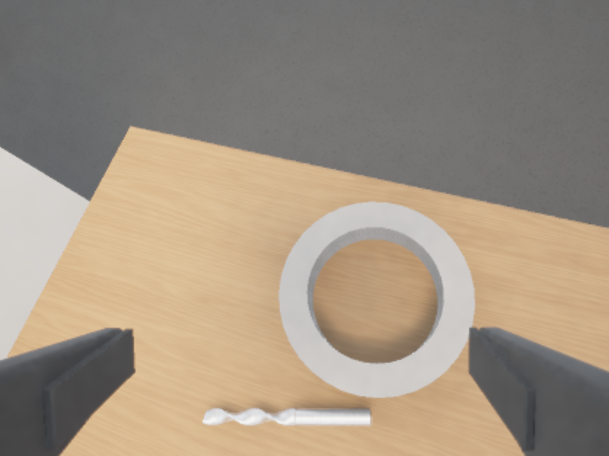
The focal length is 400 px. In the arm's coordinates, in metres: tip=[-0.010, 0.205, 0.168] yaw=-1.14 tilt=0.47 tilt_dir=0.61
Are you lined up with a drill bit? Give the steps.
Drill bit: pixel (293, 417)
Where the gripper would land: (333, 360)
Error right in the picture ≈ -0.024 m
Error up in the picture ≈ -0.029 m
Picture right, in the arm's axes = (cos(yaw), sin(yaw)) = (cos(-1.14), sin(-1.14)) = (0.418, -0.909)
Picture up, in the arm's axes = (-sin(yaw), cos(yaw)) = (0.909, 0.418)
Move = error right × picture right + error up × picture up = -0.024 × (0.418, -0.909) + (-0.029) × (0.909, 0.418) = (-0.036, 0.010) m
Target = tip + move = (-0.010, 0.205) + (-0.036, 0.010) = (-0.046, 0.215) m
Length of the move = √((-0.036)² + 0.010²) = 0.037 m
Lined up (within 0.02 m)? 0.037 ≥ 0.02, so no
